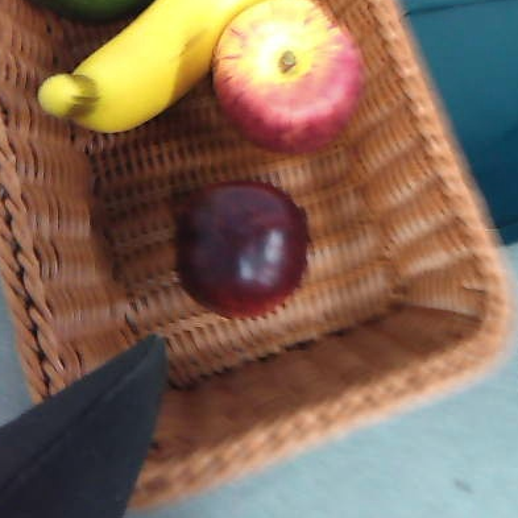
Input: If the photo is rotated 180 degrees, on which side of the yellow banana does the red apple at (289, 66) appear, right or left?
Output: left
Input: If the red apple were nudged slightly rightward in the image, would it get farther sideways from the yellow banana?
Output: yes
